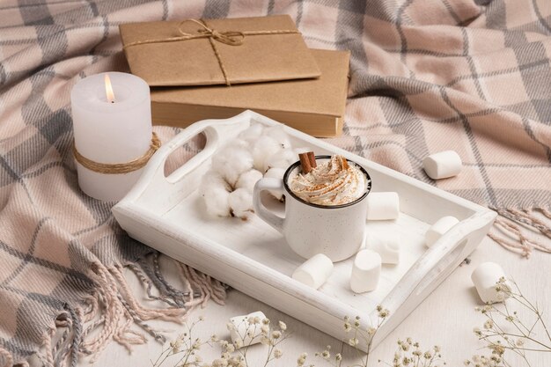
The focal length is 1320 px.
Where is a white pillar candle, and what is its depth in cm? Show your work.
Location: (111, 130)
Edge pixels: (106, 200), (114, 72)
Size in the image = √((114 − 106)² + (200 − 72)²) = 128 px
Real size ≈ 12.2 cm
Depth = focal length × real size / size in the image = 1320 × 12.2 / 128 = 125.8 cm
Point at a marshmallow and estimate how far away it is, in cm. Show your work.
Location: (365, 271)
Edge pixels: (359, 292), (371, 250)
Size in the image = √((371 − 359)² + (292 − 250)²) = 44 px
Real size ≈ 3.8 cm
Depth = focal length × real size / size in the image = 1320 × 3.8 / 44 = 114.0 cm
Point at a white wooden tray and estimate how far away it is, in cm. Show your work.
Location: (271, 253)
Edge pixels: (118, 203), (456, 264)
Size in the image = √((456 − 118)² + (264 − 203)²) = 343 px
Real size ≈ 31.3 cm
Depth = focal length × real size / size in the image = 1320 × 31.3 / 343 = 120.5 cm
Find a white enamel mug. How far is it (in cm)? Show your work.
Location: (315, 219)
Edge pixels: (253, 194), (363, 238)
Size in the image = √((363 − 253)² + (238 − 194)²) = 118 px
Real size ≈ 10.6 cm
Depth = focal length × real size / size in the image = 1320 × 10.6 / 118 = 118.6 cm
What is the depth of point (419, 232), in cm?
124.5
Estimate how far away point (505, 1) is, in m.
1.62
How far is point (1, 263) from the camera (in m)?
1.21
